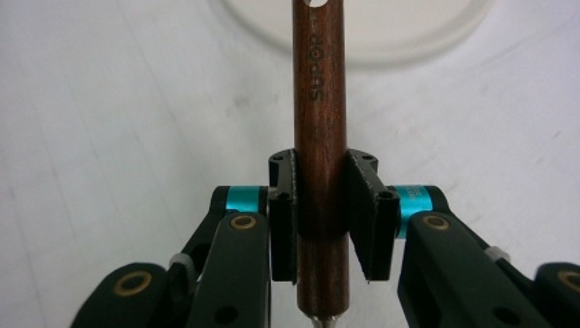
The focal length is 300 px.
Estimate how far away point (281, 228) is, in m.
0.07
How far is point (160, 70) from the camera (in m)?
0.18
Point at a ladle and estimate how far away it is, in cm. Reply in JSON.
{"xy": [322, 137], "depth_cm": 9.3}
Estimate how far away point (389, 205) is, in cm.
7.2
